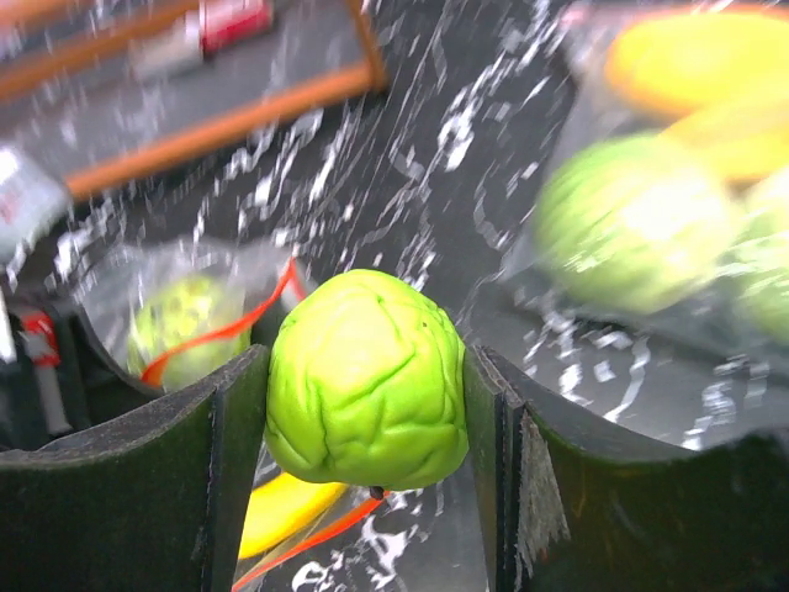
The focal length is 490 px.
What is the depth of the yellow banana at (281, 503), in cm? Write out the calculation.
Real size ≈ 3.1 cm
Opposite edges: (269, 482), (298, 531)
Size in pixels = √((298 − 269)² + (531 − 482)²) = 57 px
Depth = focal length × real size / size in pixels = 490 × 3.1 / 57 = 26.6 cm
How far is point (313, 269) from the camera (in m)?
0.358
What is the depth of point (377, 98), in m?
0.402
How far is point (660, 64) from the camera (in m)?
0.300
